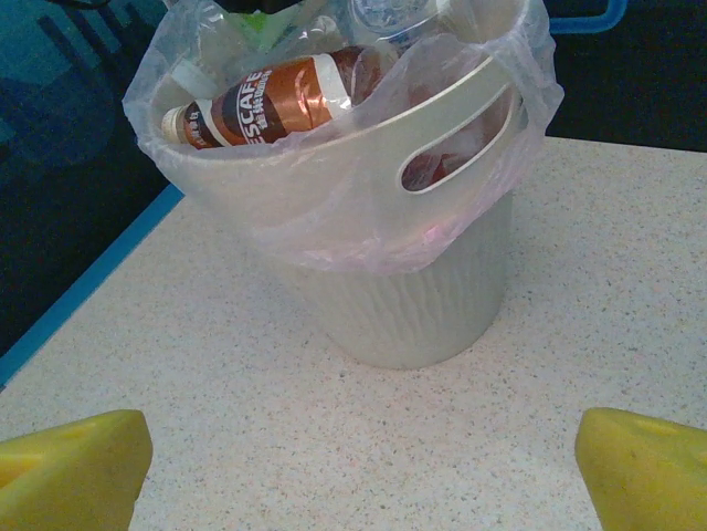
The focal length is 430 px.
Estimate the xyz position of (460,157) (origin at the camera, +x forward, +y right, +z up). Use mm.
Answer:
(253, 61, 66)

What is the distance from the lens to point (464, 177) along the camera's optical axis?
251 millimetres

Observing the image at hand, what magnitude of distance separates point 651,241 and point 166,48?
1.636ft

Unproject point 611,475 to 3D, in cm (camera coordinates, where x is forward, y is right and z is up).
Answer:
(8.2, 4.9, -3.9)

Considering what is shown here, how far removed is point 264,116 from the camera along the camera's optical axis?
22.9 centimetres

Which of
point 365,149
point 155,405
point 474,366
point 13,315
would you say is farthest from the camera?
point 13,315

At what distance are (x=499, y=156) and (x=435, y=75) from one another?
0.220ft

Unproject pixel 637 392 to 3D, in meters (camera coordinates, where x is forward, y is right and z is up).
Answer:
(0.376, 0.248, -0.107)

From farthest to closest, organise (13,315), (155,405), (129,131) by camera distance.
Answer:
(129,131) > (13,315) > (155,405)

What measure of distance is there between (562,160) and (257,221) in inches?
18.03

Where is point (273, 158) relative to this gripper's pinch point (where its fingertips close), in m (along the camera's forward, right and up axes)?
(0.125, -0.043, 0.091)

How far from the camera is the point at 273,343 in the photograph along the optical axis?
1.707 feet

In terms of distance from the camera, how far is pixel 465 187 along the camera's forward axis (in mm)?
253

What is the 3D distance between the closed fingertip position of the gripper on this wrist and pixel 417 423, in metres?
0.347

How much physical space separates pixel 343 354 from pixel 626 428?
416mm

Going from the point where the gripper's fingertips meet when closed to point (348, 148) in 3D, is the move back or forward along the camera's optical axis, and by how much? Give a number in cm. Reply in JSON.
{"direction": "forward", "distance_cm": 11.8}

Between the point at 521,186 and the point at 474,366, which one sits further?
the point at 521,186

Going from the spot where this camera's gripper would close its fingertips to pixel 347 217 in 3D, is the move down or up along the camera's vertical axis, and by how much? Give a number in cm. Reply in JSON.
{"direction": "up", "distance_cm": 6.4}

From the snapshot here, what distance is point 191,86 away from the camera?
0.327 meters

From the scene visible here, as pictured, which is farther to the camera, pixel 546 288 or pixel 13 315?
pixel 13 315

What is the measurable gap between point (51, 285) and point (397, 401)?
0.613 metres

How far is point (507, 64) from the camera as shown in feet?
0.716

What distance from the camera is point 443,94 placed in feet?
0.690

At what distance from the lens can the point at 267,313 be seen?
0.551 meters

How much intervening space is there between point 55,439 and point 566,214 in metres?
0.538

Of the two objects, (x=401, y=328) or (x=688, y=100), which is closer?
(x=401, y=328)

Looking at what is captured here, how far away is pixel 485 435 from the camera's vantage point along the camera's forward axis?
1.284ft
